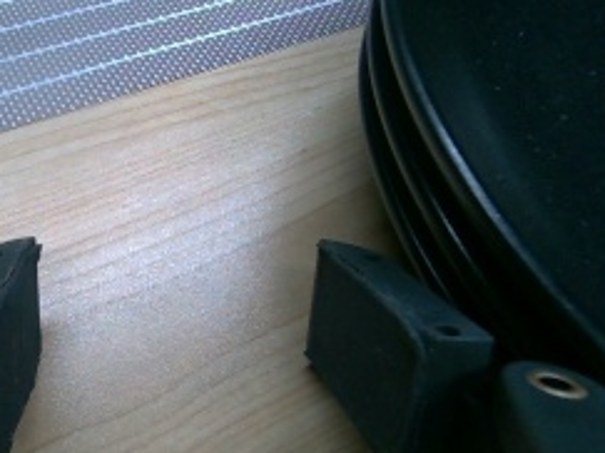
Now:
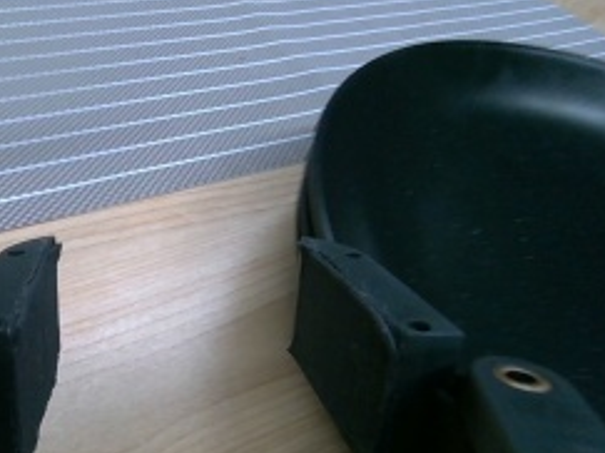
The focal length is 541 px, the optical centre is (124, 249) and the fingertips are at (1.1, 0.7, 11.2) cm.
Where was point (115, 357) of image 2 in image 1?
[126, 284]
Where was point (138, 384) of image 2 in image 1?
[157, 318]
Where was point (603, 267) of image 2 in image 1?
out of view
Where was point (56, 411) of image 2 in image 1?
[50, 359]
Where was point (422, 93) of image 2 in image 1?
out of view
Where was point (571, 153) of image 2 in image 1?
out of view
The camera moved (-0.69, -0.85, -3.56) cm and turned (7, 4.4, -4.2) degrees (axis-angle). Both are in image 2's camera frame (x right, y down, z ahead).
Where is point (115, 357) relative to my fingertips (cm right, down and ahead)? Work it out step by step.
Same point in image 1: (126, 284)
Lens distortion: small
With the camera's turn undone = (126, 284) rotated by (-7, -4.4, 4.2) degrees = (79, 350)
Parallax in x = 79 - 115 = -36 px
Pixels from centre = 79 - 124 = -45 px
Depth = (focal length * move right - pixels from centre * move ahead) / parallax = (541 * (-0.69) - (-45) * (-3.56)) / (-36) = (-373.29 - 160.2) / (-36) = -533.49 / (-36) = 14.8 cm
Right of the camera = (x - centre x) * depth / focal length = (115 - 124) * 14.8 / 541 = -0.2 cm
Down from the camera = (y - centre y) * depth / focal length = (357 - 249) * 14.8 / 541 = 3.0 cm
From the fingertips = (right, down, depth) - fingertips = (-0.2, 3.0, 14.8) - (1.1, 0.7, 11.2) = (-1.3, 2.3, 3.6) cm
Between the fingers? no
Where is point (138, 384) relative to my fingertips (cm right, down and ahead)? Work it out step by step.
Same point in image 1: (157, 318)
Lens distortion: small
With the camera's turn undone = (157, 318) rotated by (-7, -4.4, 4.2) degrees = (108, 387)
Parallax in x = 108 - 138 = -30 px
Pixels from centre = 108 - 124 = -16 px
Depth = (focal length * move right - pixels from centre * move ahead) / parallax = (541 * (-0.69) - (-16) * (-3.56)) / (-30) = (-373.29 - 56.96) / (-30) = -430.25 / (-30) = 14.3 cm
Right of the camera = (x - centre x) * depth / focal length = (138 - 124) * 14.3 / 541 = 0.4 cm
Down from the camera = (y - centre y) * depth / focal length = (384 - 249) * 14.3 / 541 = 3.6 cm
From the fingertips = (right, down, depth) - fingertips = (0.4, 3.6, 14.3) - (1.1, 0.7, 11.2) = (-0.7, 2.9, 3.1) cm
Between the fingers? no
